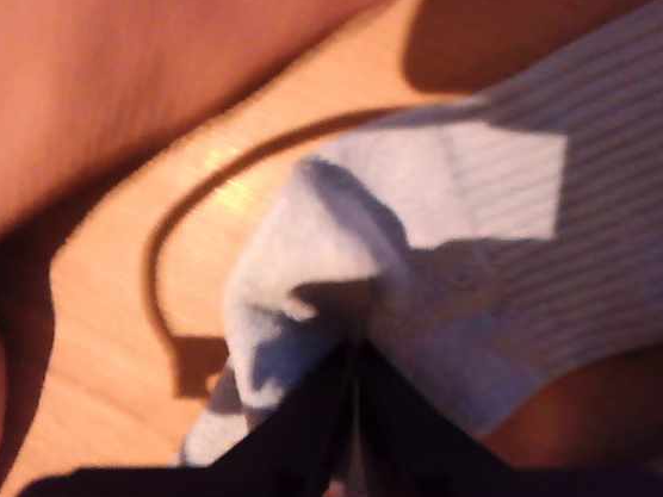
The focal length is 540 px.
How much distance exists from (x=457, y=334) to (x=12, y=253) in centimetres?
11.3

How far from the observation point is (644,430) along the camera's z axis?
5.18 inches

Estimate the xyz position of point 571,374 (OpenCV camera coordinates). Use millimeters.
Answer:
(59, 31, 131)

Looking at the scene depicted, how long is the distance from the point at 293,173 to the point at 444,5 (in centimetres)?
4.9

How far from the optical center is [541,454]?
0.448ft

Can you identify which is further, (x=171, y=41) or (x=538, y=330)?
(x=538, y=330)

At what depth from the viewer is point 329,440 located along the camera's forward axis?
3.46 inches

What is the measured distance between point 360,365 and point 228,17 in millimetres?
75

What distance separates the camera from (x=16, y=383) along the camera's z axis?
149 millimetres

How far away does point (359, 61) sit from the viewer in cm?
12.1

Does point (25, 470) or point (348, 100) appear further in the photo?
point (25, 470)

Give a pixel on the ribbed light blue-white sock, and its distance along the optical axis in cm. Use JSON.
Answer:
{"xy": [470, 256], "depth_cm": 11.9}

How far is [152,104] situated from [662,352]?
4.98 inches

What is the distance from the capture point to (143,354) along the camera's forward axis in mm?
144

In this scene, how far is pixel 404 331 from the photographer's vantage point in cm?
12.3

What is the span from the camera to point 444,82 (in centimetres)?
12.0

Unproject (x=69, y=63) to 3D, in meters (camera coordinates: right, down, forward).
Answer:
(-0.048, -0.034, 0.101)

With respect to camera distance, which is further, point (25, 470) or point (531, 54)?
point (25, 470)
